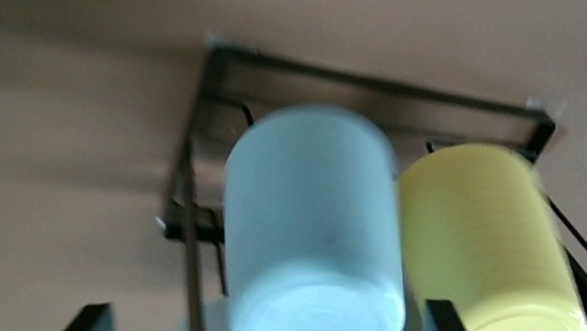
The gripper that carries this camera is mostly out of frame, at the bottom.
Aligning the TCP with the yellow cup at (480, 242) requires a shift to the right.
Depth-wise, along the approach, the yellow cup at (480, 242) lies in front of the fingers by 5 centimeters.
